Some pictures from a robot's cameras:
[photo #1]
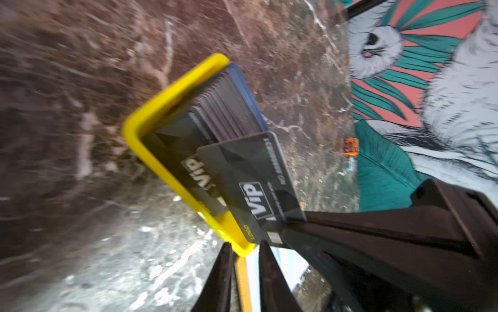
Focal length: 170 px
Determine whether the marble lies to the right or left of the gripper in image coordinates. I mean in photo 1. left
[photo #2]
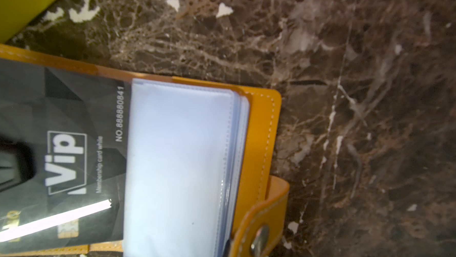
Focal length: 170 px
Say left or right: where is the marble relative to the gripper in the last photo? right
